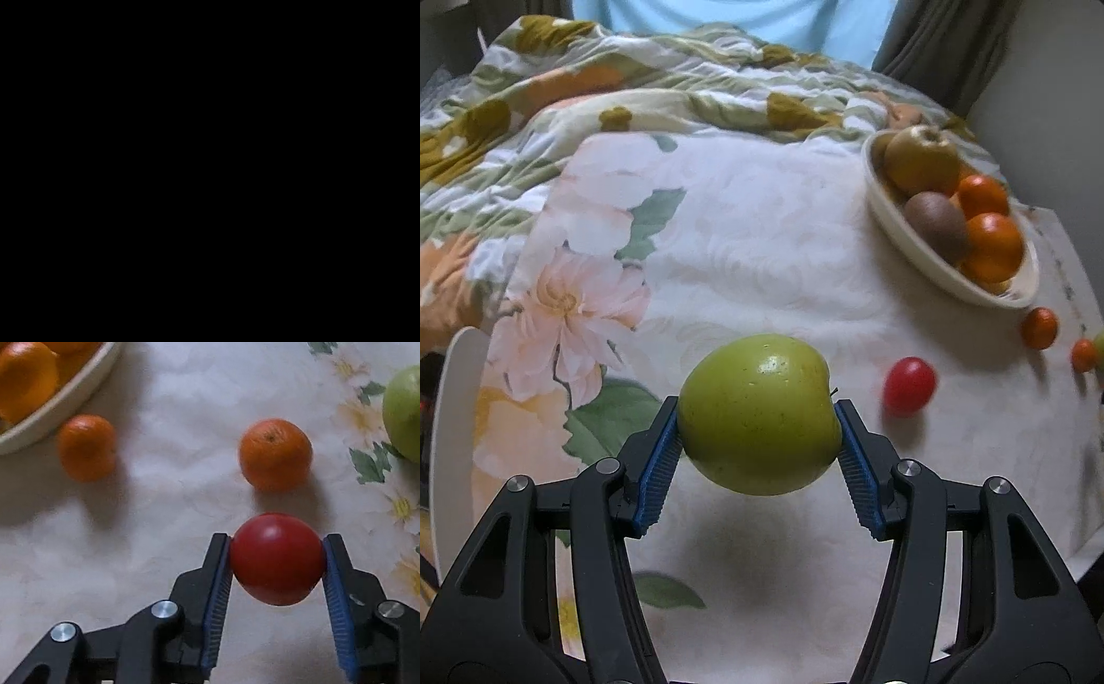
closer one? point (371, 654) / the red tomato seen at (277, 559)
point (371, 654)
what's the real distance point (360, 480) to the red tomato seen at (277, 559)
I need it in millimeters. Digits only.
92
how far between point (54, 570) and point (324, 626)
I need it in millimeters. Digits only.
147
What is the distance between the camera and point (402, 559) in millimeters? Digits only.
147
